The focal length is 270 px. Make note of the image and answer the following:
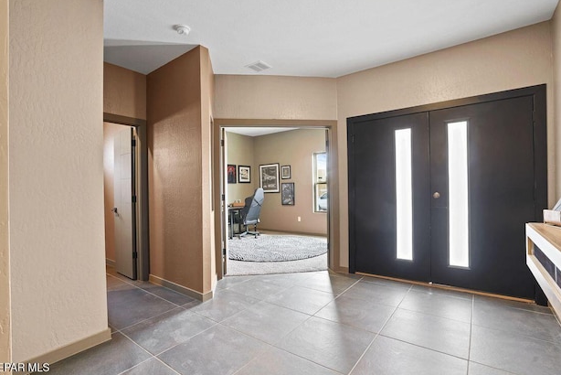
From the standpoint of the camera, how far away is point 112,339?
2115 millimetres

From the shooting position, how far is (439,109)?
3.13 meters

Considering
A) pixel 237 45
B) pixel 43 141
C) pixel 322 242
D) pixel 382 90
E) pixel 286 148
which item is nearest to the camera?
pixel 43 141

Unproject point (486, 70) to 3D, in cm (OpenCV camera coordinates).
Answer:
(219, -124, 289)

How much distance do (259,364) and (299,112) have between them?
3.04 meters

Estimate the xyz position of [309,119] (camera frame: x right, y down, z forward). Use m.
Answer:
(0.40, -0.96, 3.80)

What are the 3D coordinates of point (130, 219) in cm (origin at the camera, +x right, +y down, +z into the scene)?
(-205, 44, 361)

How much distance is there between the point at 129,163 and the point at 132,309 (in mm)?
1916

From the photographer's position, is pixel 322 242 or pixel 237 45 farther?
pixel 322 242

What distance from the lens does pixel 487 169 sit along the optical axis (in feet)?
9.49

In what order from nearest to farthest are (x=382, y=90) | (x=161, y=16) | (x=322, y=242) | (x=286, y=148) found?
(x=161, y=16) < (x=382, y=90) < (x=322, y=242) < (x=286, y=148)

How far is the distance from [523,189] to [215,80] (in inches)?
149

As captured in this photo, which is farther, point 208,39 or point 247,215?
point 247,215

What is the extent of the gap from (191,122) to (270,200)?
16.7 ft

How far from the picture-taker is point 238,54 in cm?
315

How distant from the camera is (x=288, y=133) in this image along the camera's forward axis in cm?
753

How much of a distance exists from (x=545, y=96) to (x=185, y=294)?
425cm

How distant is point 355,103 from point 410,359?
2.98 metres

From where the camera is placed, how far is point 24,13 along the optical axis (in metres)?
1.78

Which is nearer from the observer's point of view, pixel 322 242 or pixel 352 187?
pixel 352 187

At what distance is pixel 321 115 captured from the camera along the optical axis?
3.82 metres

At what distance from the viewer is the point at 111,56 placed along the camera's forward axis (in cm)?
307

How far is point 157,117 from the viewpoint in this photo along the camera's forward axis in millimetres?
3409
